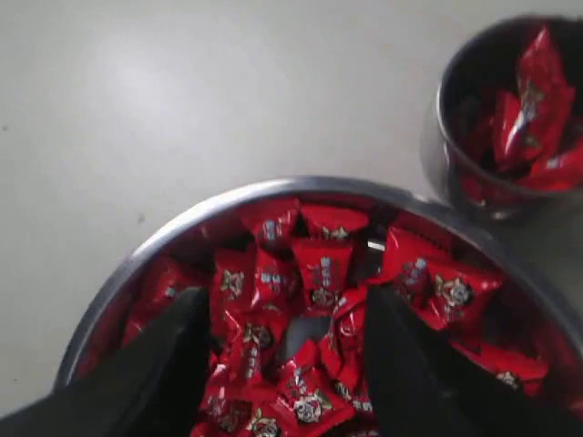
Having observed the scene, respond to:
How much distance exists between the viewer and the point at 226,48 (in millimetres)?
275

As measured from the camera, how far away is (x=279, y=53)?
0.27 m

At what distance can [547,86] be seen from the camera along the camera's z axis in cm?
15.4

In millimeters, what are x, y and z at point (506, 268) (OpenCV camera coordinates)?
(83, 26, 174)

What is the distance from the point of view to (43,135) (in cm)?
29.3

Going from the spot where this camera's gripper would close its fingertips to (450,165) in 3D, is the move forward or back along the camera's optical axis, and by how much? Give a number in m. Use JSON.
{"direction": "forward", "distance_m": 0.044}

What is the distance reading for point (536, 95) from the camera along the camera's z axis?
156 mm

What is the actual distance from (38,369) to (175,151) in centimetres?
14.3

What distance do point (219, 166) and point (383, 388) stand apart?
177mm

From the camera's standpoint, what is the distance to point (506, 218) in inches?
6.90

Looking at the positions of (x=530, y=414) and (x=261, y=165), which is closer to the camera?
(x=530, y=414)

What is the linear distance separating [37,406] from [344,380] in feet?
0.48

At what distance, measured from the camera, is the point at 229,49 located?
0.28 m

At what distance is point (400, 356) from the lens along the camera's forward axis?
3.47 inches

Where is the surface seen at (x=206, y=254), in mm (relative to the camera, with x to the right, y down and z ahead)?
(-42, 28, 227)

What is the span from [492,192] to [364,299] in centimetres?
7.1

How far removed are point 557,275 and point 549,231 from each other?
2.0 centimetres

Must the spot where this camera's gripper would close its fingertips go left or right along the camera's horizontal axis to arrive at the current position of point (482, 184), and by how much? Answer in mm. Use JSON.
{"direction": "right", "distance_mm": 65}

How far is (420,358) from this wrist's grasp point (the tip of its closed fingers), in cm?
4.5

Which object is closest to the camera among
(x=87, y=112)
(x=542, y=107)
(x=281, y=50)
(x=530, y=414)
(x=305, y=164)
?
(x=530, y=414)

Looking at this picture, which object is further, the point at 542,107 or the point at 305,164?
the point at 305,164

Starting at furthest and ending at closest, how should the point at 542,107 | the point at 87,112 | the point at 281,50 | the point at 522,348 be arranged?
the point at 87,112 > the point at 281,50 > the point at 522,348 > the point at 542,107

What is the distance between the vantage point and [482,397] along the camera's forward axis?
0.228 feet

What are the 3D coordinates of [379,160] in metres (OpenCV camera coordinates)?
(0.046, -0.020, 0.234)

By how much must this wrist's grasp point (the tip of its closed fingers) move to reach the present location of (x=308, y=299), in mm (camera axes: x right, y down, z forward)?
(9, 16, 93)

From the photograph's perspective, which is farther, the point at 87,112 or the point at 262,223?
the point at 87,112

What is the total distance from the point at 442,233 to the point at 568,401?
78 mm
